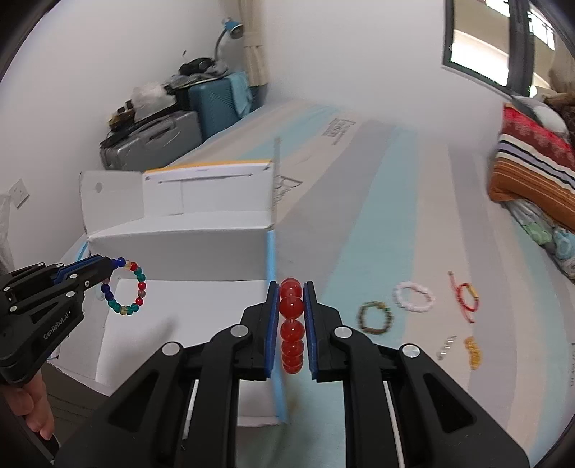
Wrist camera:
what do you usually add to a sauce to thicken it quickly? a cornstarch slurry
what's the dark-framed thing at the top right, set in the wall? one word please window
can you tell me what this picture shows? a black gripper is holding a colorful beaded loop over an open white box, with more beaded jewelry scattered on a striped sheet and some luggage-like items in the back.
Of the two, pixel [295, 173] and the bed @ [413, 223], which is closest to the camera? bed @ [413, 223]
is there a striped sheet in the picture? yes, a striped sheet covers the big flat surface.
